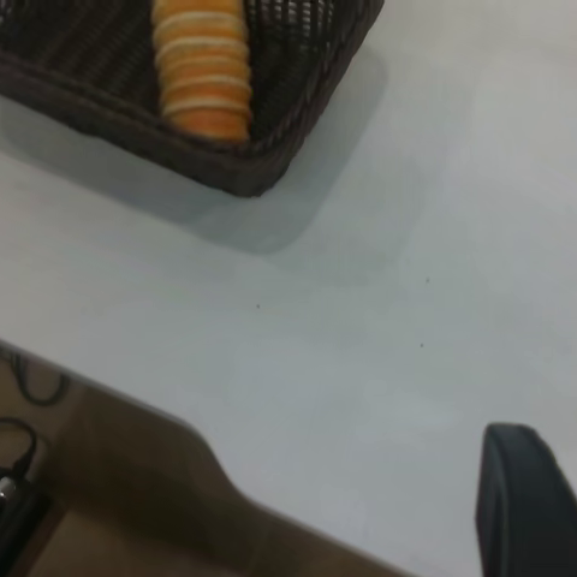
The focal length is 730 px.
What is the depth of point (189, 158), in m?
0.417
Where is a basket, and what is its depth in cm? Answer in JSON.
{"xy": [275, 156], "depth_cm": 40.7}
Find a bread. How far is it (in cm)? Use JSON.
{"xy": [202, 67], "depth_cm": 47.1}
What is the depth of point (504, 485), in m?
0.106
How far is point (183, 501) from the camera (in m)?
1.280
